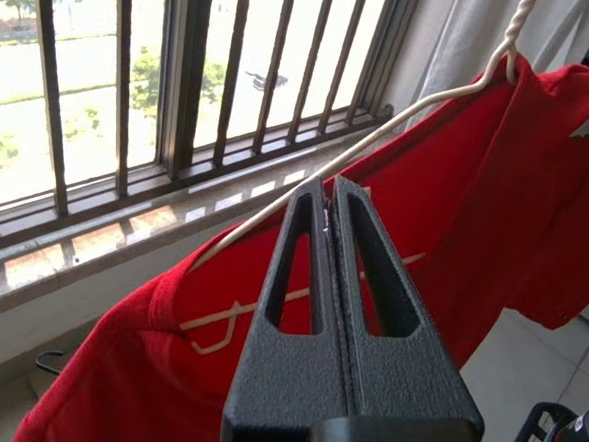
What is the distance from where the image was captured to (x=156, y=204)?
1077mm

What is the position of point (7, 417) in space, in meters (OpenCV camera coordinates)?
(-0.572, 0.391, 0.932)

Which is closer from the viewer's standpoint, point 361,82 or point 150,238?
point 150,238

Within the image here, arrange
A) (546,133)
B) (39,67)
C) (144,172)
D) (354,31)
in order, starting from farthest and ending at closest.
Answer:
(354,31), (144,172), (39,67), (546,133)

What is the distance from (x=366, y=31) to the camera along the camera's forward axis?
4.478 ft

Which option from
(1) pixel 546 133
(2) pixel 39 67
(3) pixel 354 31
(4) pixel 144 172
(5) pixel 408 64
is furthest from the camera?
(5) pixel 408 64

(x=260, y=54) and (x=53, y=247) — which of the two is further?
(x=260, y=54)

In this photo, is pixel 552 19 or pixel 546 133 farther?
pixel 552 19

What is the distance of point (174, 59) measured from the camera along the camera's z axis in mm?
946

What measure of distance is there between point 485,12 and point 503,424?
0.961 metres

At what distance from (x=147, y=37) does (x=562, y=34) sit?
2.499ft

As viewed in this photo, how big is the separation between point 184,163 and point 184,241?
18.4 cm

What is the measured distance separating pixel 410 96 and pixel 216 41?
0.786 metres

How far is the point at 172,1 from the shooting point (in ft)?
2.925

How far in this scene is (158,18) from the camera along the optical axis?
900mm

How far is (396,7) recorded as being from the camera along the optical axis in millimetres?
1375

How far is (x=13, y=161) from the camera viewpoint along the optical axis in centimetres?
83.6

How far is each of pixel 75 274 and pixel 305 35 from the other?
769 mm

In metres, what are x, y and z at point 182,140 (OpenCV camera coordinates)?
(-0.252, -0.180, 1.055)

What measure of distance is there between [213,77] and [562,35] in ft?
2.253

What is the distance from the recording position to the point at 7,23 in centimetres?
68.5

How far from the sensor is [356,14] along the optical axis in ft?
4.098

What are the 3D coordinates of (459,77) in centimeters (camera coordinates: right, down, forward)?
(32.4, -28.2, 93.4)
